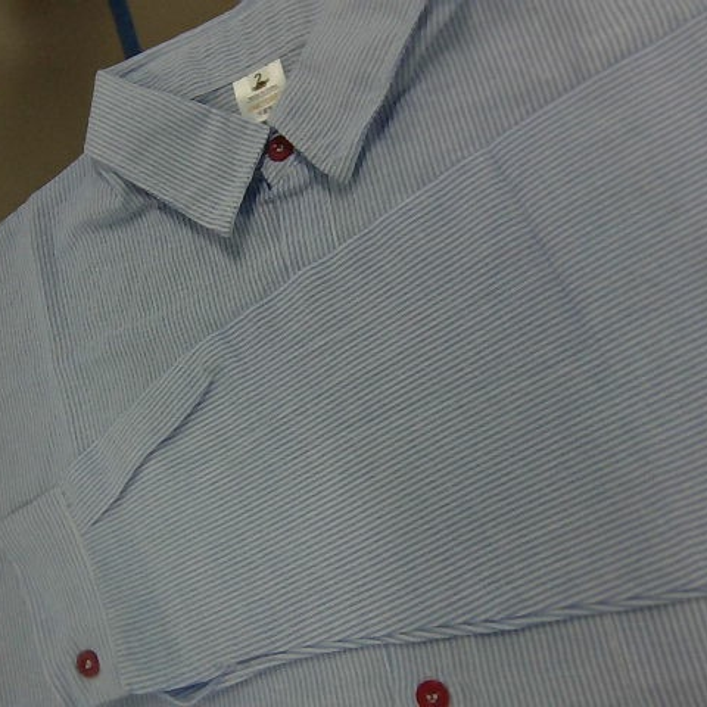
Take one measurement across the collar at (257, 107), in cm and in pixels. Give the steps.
Real size ≈ 15.2 cm
Edge pixels: (118, 173), (410, 36)
Size in the image = √((410 - 118)² + (173 - 36)²) = 323 px
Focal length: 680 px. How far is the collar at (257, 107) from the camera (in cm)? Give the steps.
Distance = focal length · real size / size in the image = 680 · 15.2 / 323 = 32.0 cm
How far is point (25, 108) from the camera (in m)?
0.378
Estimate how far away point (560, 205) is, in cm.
26.3
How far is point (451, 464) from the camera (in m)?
0.271
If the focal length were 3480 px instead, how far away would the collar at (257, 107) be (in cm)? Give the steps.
Distance = focal length · real size / size in the image = 3480 · 15.2 / 323 = 163.8 cm
